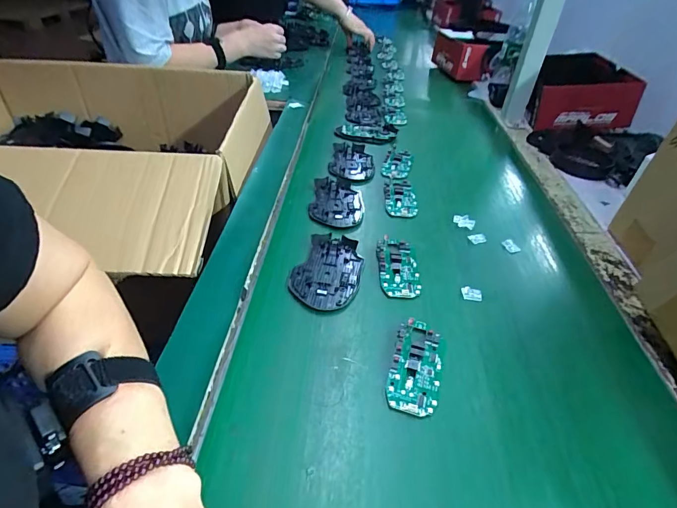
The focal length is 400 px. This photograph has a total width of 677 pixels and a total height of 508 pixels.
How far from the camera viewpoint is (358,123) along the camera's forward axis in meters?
0.704

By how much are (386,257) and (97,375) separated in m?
0.307

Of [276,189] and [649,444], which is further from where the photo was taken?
[276,189]

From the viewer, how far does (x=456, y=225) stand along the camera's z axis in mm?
529

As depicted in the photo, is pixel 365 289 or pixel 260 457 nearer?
pixel 260 457

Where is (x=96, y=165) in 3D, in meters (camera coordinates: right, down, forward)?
(-0.272, -0.099, 0.448)

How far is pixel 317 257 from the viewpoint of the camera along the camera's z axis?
0.461 metres

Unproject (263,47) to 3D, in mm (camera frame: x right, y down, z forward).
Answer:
(-140, -386, 745)

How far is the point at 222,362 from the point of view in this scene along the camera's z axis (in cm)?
35.7

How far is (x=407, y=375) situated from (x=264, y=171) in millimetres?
365

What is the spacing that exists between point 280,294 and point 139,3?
53.0cm

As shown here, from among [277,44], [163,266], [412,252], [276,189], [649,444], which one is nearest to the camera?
[649,444]

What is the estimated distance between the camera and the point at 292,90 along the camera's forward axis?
2.499 ft

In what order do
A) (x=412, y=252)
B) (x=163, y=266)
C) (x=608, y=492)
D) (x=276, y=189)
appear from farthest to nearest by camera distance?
(x=276, y=189)
(x=412, y=252)
(x=163, y=266)
(x=608, y=492)

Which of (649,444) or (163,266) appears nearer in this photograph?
(649,444)

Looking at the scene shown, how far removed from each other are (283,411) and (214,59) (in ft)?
2.050

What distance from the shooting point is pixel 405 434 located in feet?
1.036

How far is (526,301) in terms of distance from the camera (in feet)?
1.461

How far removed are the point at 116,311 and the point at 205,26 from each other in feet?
2.019

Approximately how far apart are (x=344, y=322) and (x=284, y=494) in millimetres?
160

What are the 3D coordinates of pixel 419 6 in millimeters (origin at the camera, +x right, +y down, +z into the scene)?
(218, -667, 1073)

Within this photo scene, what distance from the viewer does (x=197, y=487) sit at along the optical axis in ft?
0.776

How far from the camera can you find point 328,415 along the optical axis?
1.058 ft
